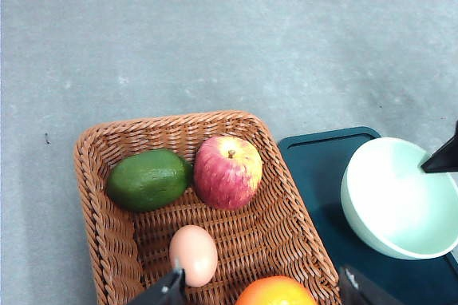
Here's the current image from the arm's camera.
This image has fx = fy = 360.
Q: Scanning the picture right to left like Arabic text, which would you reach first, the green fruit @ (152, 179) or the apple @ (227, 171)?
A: the apple
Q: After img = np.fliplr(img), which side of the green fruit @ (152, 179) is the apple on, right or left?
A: left
